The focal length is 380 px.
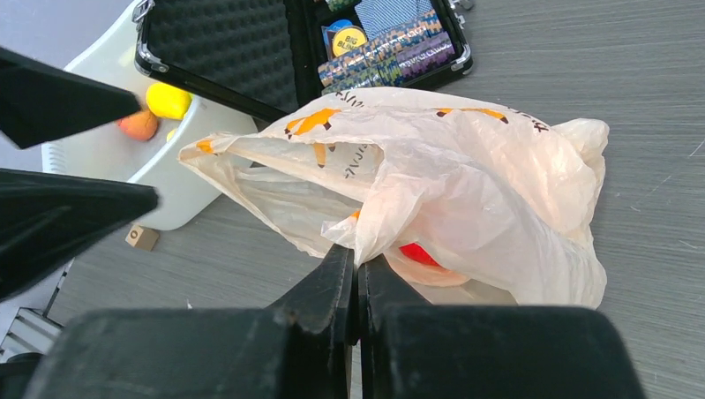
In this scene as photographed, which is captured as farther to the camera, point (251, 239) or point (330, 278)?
point (251, 239)

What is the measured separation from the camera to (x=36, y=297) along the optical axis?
715mm

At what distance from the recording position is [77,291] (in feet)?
2.162

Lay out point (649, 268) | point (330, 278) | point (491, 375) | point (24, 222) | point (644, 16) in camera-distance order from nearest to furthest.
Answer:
1. point (491, 375)
2. point (330, 278)
3. point (24, 222)
4. point (649, 268)
5. point (644, 16)

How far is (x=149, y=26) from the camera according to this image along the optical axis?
1.252 feet

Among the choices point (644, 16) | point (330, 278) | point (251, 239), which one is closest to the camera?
point (330, 278)

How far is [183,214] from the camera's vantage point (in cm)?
56.4

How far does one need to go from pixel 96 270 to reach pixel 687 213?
2.651 ft

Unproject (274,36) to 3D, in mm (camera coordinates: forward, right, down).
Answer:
(553, -112, -235)

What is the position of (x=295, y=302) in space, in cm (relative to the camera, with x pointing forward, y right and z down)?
(8.5, -1.3, 2.3)

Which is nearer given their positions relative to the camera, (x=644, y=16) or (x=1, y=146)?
(x=644, y=16)

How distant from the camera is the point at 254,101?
45.4cm

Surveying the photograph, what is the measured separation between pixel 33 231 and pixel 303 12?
1.740 ft

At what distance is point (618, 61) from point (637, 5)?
0.238 feet

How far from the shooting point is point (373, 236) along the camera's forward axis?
123mm

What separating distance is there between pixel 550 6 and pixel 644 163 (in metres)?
0.226

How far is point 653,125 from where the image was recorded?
14.06 inches

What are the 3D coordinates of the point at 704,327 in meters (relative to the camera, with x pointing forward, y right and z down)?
(0.291, 0.279, 0.102)

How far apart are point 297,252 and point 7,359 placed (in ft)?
1.940

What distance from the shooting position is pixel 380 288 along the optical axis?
93 millimetres

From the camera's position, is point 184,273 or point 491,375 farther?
point 184,273

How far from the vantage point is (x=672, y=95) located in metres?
0.359

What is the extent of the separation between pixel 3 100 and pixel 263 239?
32.7 centimetres
